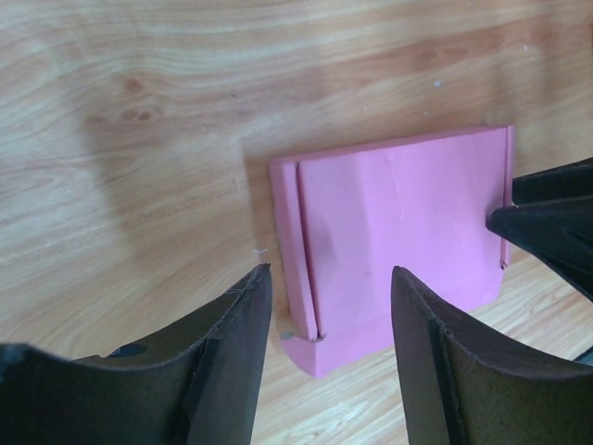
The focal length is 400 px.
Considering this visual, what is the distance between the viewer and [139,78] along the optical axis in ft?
0.510

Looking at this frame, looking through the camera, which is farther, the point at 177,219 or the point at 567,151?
the point at 567,151

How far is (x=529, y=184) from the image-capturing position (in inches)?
7.93

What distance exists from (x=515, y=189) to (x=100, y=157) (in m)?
0.200

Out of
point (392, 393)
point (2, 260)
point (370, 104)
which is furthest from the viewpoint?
point (392, 393)

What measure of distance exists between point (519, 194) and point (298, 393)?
162 millimetres

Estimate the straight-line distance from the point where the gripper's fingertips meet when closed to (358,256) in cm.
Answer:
3.3

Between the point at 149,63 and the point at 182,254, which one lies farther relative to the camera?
the point at 182,254

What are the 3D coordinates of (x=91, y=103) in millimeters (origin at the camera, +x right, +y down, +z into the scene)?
(-74, -43, 152)

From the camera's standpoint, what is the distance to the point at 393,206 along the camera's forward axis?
0.591 feet

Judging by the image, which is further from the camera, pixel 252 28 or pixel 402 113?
pixel 402 113

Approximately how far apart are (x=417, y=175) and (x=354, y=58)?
0.062 meters

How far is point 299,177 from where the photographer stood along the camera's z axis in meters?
0.161

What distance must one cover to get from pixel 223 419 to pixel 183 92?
0.124 meters

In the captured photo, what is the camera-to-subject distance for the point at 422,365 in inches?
3.72

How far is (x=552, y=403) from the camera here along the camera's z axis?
0.043m

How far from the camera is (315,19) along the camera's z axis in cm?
17.4

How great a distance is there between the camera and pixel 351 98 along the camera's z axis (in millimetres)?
189

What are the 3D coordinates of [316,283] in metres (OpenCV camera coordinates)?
(0.009, 0.026, 0.173)

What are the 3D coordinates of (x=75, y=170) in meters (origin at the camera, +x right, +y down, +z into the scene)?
(-0.081, -0.019, 0.155)

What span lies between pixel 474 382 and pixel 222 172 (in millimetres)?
137

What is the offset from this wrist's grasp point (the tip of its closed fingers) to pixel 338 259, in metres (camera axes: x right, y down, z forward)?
(0.006, -0.003, 0.025)

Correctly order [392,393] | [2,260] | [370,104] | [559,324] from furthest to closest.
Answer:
[559,324] > [392,393] > [370,104] > [2,260]

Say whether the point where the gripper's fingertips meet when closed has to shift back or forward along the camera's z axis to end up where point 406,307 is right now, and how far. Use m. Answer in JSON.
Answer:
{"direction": "back", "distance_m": 0.033}

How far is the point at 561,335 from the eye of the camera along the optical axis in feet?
0.993

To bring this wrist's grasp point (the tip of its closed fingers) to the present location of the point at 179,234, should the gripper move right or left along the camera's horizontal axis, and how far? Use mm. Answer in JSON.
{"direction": "left", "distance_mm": 62}

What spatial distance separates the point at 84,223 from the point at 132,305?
39 millimetres
